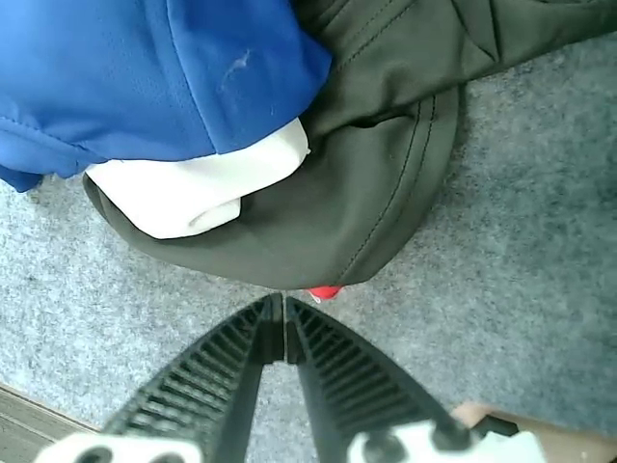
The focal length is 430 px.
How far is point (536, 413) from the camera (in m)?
0.196
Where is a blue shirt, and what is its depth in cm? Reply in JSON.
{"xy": [146, 78], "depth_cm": 14.0}
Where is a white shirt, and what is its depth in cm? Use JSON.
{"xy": [203, 188], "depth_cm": 18.0}
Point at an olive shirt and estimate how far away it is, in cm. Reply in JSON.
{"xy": [386, 174], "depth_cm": 17.8}
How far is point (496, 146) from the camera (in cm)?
19.8
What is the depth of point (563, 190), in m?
0.191
